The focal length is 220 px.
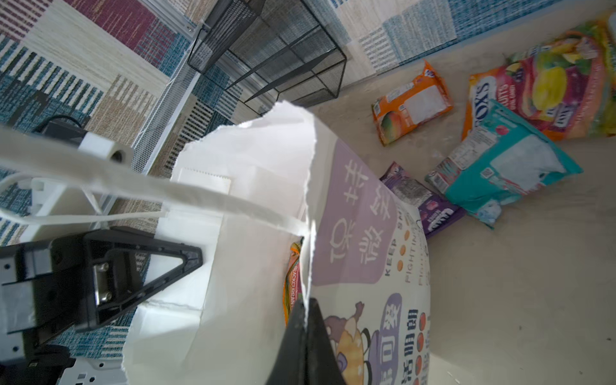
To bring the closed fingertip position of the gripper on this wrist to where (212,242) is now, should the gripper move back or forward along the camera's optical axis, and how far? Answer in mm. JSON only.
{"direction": "forward", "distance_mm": 103}

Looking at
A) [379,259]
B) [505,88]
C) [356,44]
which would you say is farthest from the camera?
[356,44]

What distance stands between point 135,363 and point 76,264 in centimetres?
9.0

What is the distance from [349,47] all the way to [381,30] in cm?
9.2

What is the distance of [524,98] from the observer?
0.31m

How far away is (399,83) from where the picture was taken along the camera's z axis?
1.774ft

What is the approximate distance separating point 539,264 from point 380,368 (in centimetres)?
28.3

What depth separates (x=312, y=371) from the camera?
6.0cm

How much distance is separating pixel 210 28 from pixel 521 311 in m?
0.87

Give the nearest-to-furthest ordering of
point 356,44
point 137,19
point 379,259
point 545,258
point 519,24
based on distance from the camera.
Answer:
point 379,259 < point 545,258 < point 519,24 < point 356,44 < point 137,19

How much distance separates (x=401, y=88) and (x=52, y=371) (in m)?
0.76

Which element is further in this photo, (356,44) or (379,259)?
(356,44)

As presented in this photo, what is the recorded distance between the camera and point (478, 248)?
315 millimetres

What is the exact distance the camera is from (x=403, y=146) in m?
0.47

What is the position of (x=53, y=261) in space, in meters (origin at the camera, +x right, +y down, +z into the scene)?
(-0.157, 0.042, 0.135)

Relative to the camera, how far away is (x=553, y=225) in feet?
0.90

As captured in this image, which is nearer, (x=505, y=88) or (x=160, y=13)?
(x=505, y=88)

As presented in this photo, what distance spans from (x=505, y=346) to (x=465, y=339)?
1.56 inches

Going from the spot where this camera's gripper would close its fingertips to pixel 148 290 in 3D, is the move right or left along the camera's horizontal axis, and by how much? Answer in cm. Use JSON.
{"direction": "left", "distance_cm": 12.7}

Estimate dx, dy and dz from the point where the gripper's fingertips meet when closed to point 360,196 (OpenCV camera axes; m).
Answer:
(0.031, -0.047, 0.024)

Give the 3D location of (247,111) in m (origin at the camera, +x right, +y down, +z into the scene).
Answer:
(-0.226, -0.291, 0.861)

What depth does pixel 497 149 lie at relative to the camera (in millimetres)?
299

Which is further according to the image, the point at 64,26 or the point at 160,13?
the point at 160,13

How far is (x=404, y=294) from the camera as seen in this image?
159 mm

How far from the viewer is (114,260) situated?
16.8cm

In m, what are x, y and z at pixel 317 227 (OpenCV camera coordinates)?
(0.005, 0.014, 0.089)

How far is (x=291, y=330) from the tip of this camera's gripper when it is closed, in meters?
0.02
